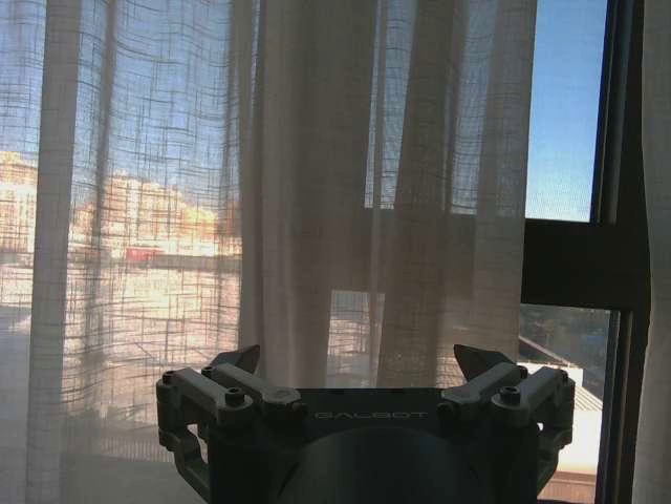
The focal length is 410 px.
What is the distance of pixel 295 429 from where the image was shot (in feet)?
0.351

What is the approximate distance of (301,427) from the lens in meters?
0.108

